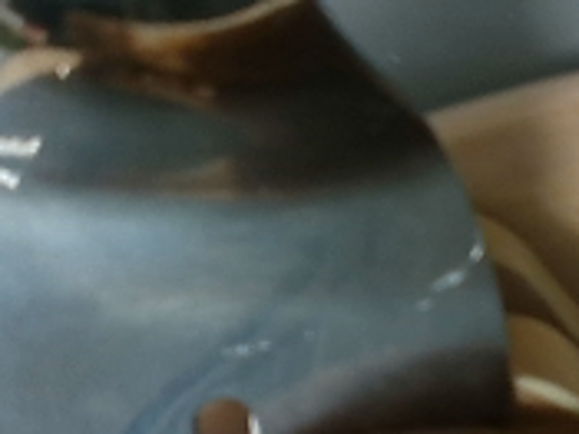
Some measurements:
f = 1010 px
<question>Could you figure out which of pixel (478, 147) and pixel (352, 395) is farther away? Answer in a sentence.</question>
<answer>Pixel (478, 147) is the more distant one.</answer>
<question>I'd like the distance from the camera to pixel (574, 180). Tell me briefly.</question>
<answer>Estimated at 4.1 in.</answer>
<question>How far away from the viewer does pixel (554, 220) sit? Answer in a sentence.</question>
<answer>I'd estimate 4.1 in.</answer>
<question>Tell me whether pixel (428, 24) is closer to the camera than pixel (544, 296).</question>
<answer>No</answer>
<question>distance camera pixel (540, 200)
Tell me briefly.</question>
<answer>Approximately 4.1 in.</answer>
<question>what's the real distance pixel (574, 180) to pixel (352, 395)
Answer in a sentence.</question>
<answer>They're about 1.5 in apart.</answer>
